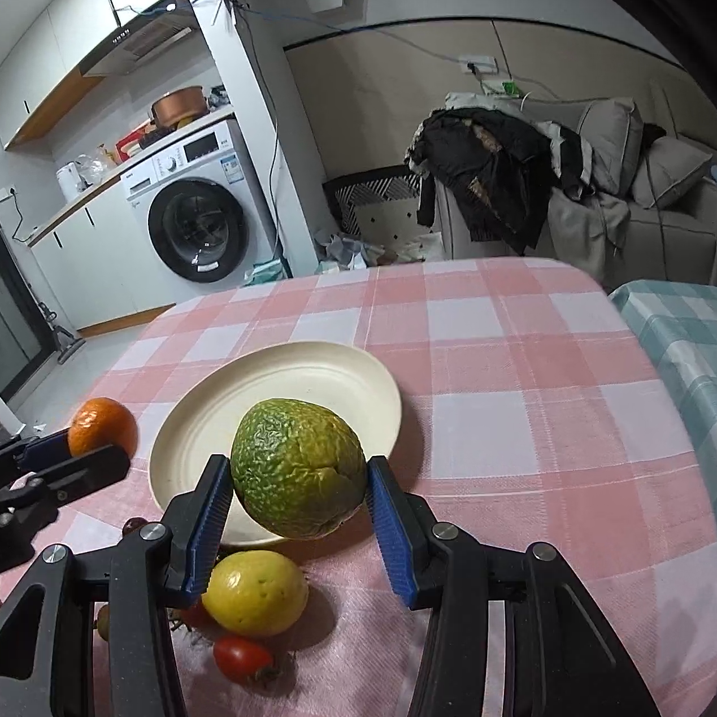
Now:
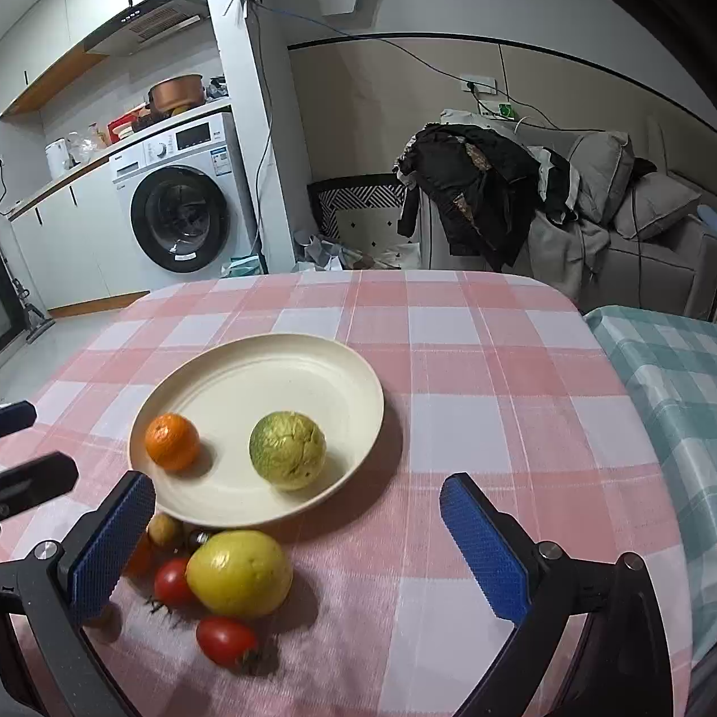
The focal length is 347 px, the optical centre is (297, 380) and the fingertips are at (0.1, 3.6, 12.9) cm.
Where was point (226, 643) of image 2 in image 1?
[241, 660]
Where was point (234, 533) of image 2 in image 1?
[247, 553]
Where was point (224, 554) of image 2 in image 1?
[235, 575]
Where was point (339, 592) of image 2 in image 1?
[356, 609]
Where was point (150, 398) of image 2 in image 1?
[170, 415]
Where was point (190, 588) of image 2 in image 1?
[205, 607]
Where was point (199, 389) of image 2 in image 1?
[219, 404]
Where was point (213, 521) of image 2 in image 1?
[233, 540]
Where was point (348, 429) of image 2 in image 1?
[367, 437]
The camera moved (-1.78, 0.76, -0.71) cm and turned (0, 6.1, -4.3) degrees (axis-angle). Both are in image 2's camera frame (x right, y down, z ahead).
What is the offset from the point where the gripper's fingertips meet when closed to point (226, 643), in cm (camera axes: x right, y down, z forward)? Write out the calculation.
In image 1: (241, 660)
Lens distortion: too large to triangulate
Depth by eye ≈ 13.6 cm
Right of the camera ≈ -3.6 cm
Down from the camera ≈ 13.3 cm
From the fingertips = (right, down, depth) - fingertips = (-3.6, 13.3, 13.6) - (0.1, 3.6, 12.9) = (-3.7, 9.7, 0.7) cm
Between the fingers? no
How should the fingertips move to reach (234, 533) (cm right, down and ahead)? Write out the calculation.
In image 1: (247, 553)
Lens distortion: large, but it mostly cancels out here
Corrected for the turn = (247, 553) rotated by (0, -6.1, 4.3) degrees = (195, 551)
Disparity in x = 195 - 234 = -39 px
Pixels from centre = 195 - 297 = -102 px
Depth = (focal length · move right - pixels from centre · move ahead) / disparity = (347 · (-1.78) - (-102) · (-0.71)) / (-39) = (-617.66 - 72.42) / (-39) = -690.08 / (-39) = 17.7 cm
Right of the camera ≈ -3.5 cm
Down from the camera ≈ 8.5 cm
From the fingertips = (right, down, depth) - fingertips = (-3.5, 8.5, 17.7) - (0.1, 3.6, 12.9) = (-3.6, 4.9, 4.8) cm
Between the fingers? no
